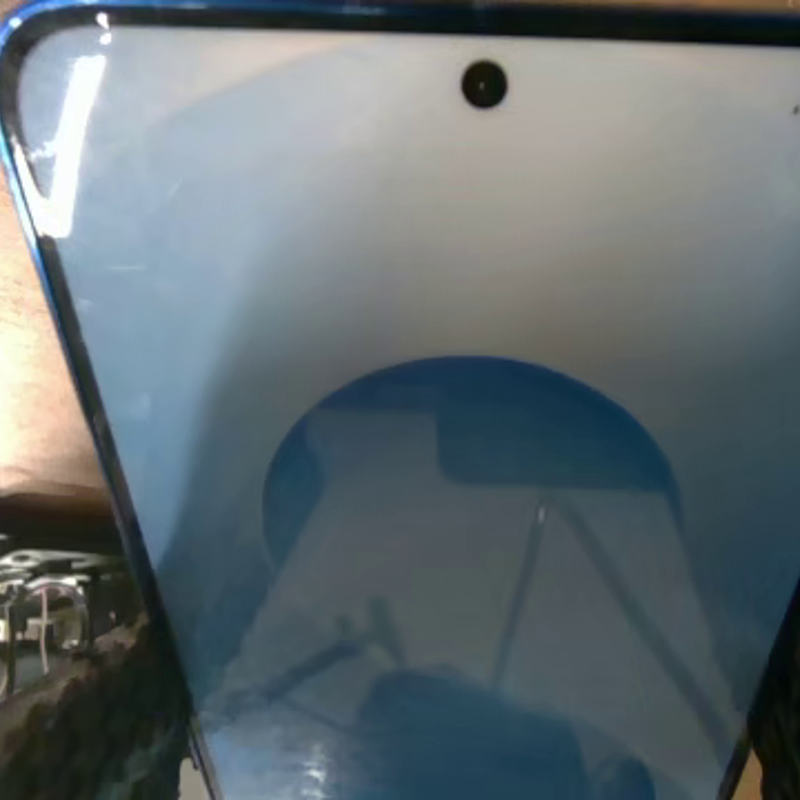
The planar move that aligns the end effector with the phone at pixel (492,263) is 0.2 cm to the right and 5.6 cm up.
